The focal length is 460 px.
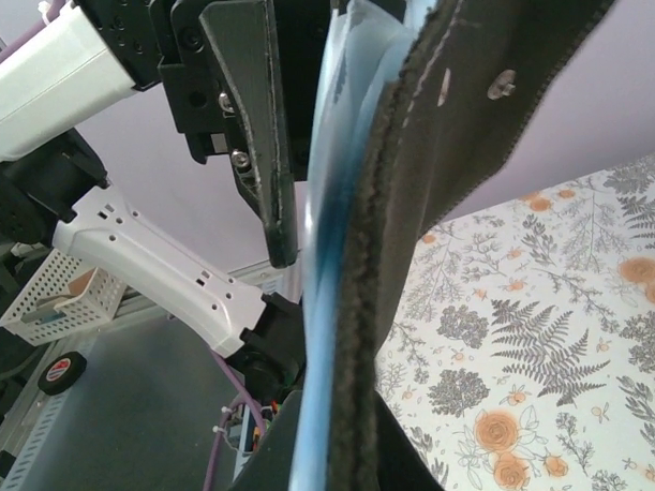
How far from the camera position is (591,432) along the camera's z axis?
1.321 ft

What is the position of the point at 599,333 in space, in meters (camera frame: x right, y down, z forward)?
(0.282, 0.092, 0.470)

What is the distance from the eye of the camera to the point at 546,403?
0.438 metres

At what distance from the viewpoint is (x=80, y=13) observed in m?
0.252

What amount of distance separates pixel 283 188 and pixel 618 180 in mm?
668

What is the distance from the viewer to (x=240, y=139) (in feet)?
0.541

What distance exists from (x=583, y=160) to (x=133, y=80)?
657 millimetres

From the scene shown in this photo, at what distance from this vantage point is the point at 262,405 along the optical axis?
0.516 meters

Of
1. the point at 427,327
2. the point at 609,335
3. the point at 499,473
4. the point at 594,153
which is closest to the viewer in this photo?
the point at 499,473

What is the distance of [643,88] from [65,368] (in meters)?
0.980

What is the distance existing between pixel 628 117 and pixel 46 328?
3.397 feet

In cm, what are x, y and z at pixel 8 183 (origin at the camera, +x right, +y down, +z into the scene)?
(-24.9, -4.8, 35.7)

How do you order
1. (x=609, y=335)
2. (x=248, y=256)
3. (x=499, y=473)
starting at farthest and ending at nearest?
1. (x=248, y=256)
2. (x=609, y=335)
3. (x=499, y=473)

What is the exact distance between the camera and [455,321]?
558 millimetres

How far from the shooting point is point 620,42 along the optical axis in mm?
595

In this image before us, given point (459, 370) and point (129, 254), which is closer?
point (129, 254)

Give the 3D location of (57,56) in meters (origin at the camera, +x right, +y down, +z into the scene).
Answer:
(-0.164, -0.115, 0.280)

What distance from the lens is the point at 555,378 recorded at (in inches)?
17.82

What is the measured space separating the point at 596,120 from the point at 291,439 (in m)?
0.738

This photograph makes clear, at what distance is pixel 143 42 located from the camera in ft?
0.808

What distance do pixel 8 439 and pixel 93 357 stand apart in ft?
0.540

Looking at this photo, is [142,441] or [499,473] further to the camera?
[142,441]

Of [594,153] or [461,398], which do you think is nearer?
[461,398]
